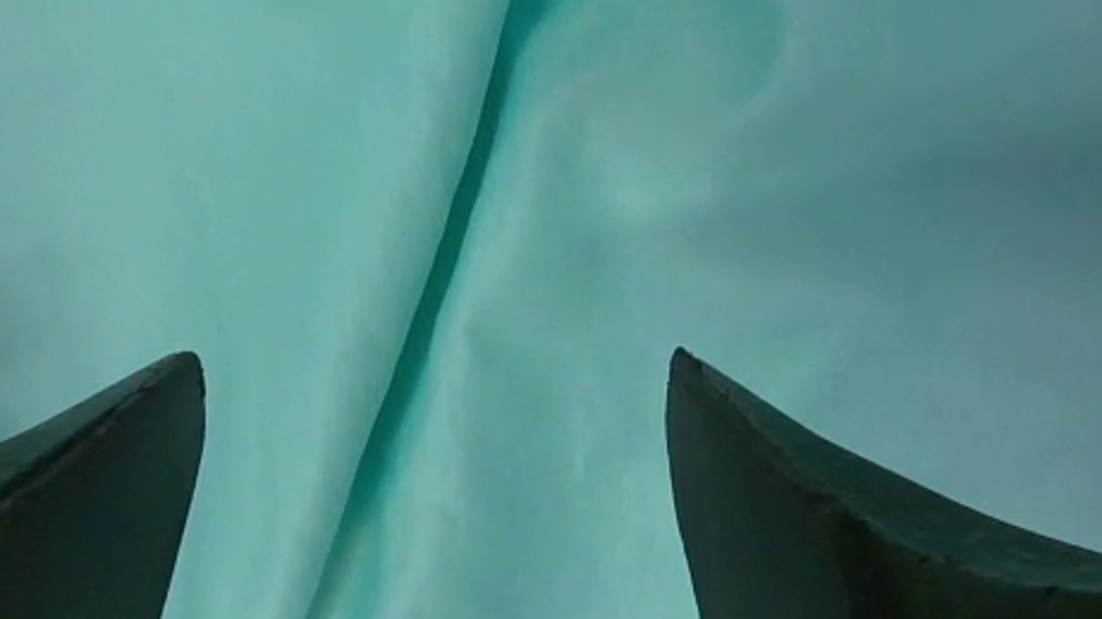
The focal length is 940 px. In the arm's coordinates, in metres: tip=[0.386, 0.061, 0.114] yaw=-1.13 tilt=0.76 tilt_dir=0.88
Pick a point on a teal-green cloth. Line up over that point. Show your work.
Teal-green cloth: at (426, 58)
Where the gripper would land: (593, 262)
Gap right in the picture ≈ -0.045 m
Gap up in the picture ≈ 0.051 m
Picture right, in the arm's axes = (cos(yaw), sin(yaw)) = (cos(-1.13), sin(-1.13)) = (0.427, -0.904)
Picture up, in the arm's axes = (-sin(yaw), cos(yaw)) = (0.904, 0.427)
Move = gap right × picture right + gap up × picture up = -0.045 × (0.427, -0.904) + 0.051 × (0.904, 0.427) = (0.027, 0.062) m
New position = tip + move = (0.386, 0.061) + (0.027, 0.062) = (0.413, 0.123) m
Length of the move = √(0.027² + 0.062²) = 0.068 m
Lined up before the move (within 0.02 m)? 0.068 ≥ 0.02, so no
